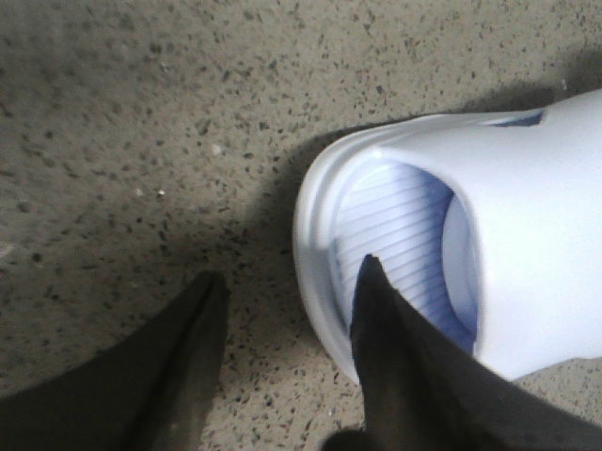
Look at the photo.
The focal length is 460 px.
(1) How far away from the viewer does the point at <311, 129> sit (cm)? A rough figure will do.
Solution: From where the picture was taken, the point at <311, 129> is about 16 cm away.
(2) Okay, the point at <497, 124> versus the point at <588, 68>: which one's closer to the camera?
Solution: The point at <497, 124> and the point at <588, 68> differ in depth, and the closer of them is the point at <497, 124>.
(3) Could you estimate how far the point at <72, 191> is from the camera (cm)? A rough figure will do.
Solution: Seen from the camera, the point at <72, 191> lies at a depth of 13 cm.
(4) Is it the case that the point at <161, 425> lies farther from the camera than the point at <145, 93>? Answer yes or no.
Solution: No
(5) Looking at this photo, what's the depth of the point at <232, 322> (cm)? A rough figure will do.
Solution: Measured from the camera, the point at <232, 322> is 15 cm away.
(6) how far away is the point at <72, 191> from the point at <588, 68>
Report lengths in cm. A rough figure will do.
Solution: The vector from the point at <588, 68> to the point at <72, 191> has a length of 23 cm.
